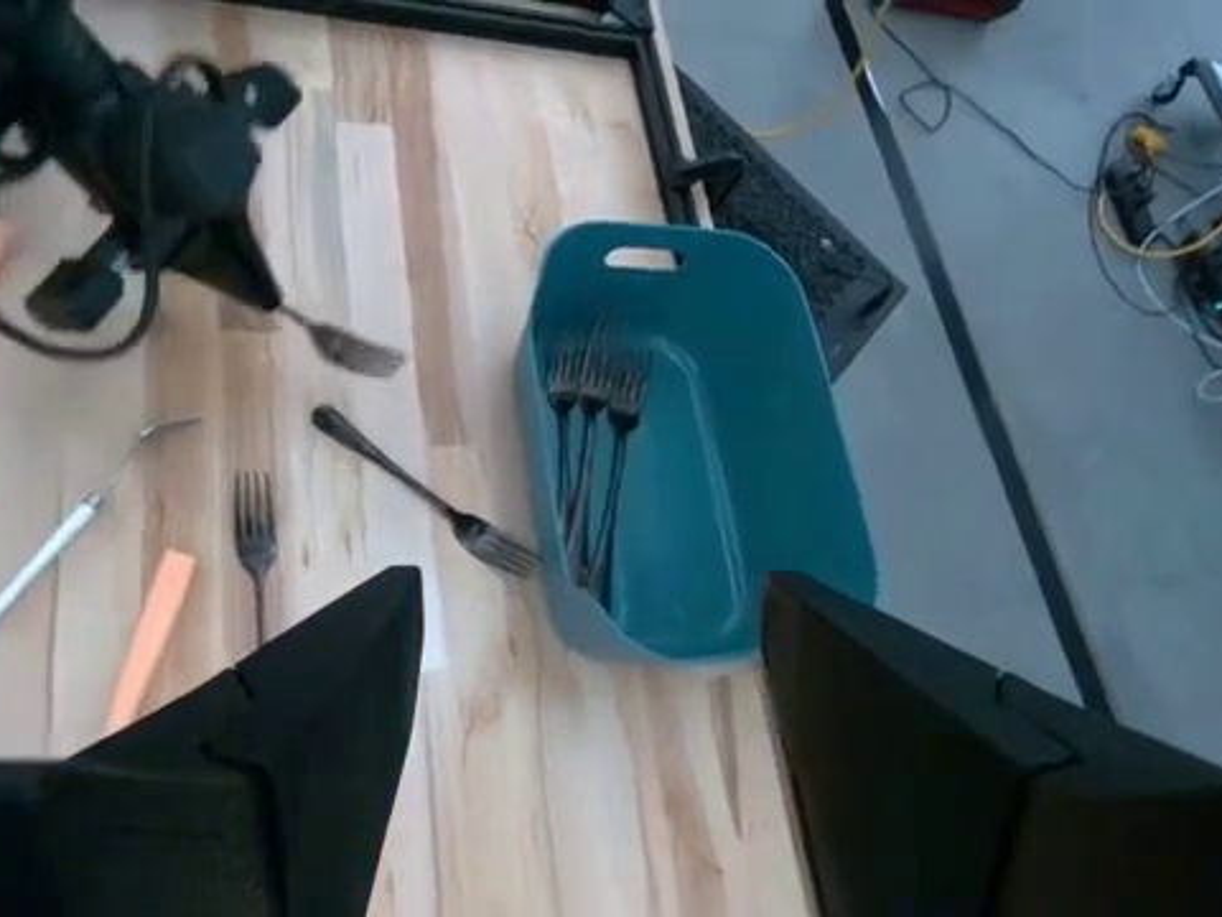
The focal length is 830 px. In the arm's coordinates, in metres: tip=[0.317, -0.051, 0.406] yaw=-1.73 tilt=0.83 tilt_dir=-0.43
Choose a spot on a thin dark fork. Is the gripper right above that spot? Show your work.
Thin dark fork: pixel (255, 487)
Where the gripper would land: (331, 783)
Offset right in the image ≈ -0.064 m
Offset up in the image ≈ 0.170 m
Image right, in the arm's axes = (cos(yaw), sin(yaw)) = (cos(-1.73), sin(-1.73)) = (-0.159, -0.987)
Image up, in the arm's axes = (-sin(yaw), cos(yaw)) = (0.987, -0.159)
Move = offset right × image right + offset up × image up = -0.064 × (-0.159, -0.987) + 0.170 × (0.987, -0.159) = (0.178, 0.036) m
Goal = tip + move = (0.317, -0.051) + (0.178, 0.036) = (0.495, -0.015) m
Length of the move = √(0.178² + 0.036²) = 0.182 m
Lined up (within 0.02 m)? 0.182 ≥ 0.02, so no
